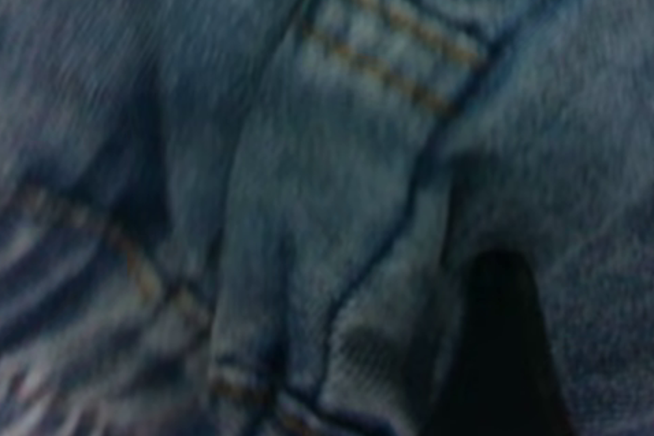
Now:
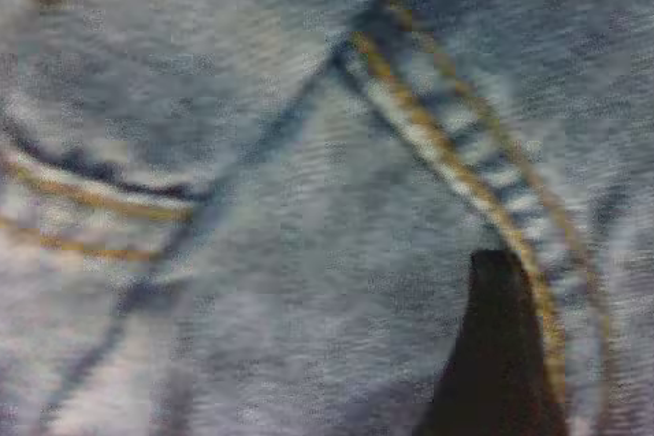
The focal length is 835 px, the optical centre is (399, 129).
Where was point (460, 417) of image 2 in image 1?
on the gripper
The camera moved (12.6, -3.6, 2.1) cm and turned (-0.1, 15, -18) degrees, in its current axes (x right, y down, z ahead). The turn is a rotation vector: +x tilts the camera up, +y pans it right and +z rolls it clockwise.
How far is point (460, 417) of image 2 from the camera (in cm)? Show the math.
Same point in image 1: it moves with the camera, so can't triangulate
Depth ≈ 8.3 cm
